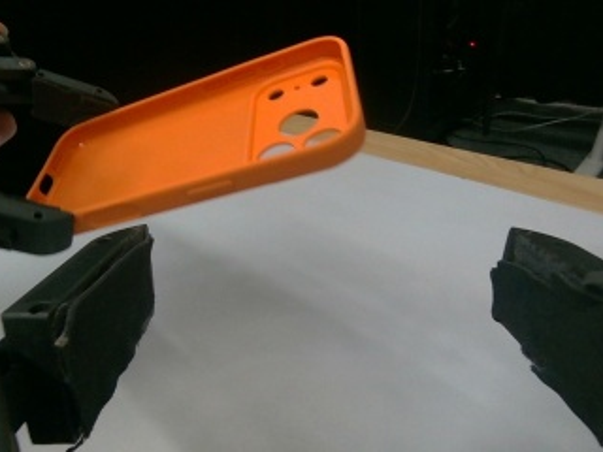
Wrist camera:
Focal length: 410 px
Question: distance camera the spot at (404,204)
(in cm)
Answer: 40.1cm

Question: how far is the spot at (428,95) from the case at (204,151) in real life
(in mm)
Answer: 1516mm

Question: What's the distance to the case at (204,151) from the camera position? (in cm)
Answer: 18.2cm

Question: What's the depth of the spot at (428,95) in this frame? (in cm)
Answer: 153.6cm

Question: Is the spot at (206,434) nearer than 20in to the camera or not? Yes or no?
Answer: yes

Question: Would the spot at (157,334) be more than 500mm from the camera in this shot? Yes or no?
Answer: no

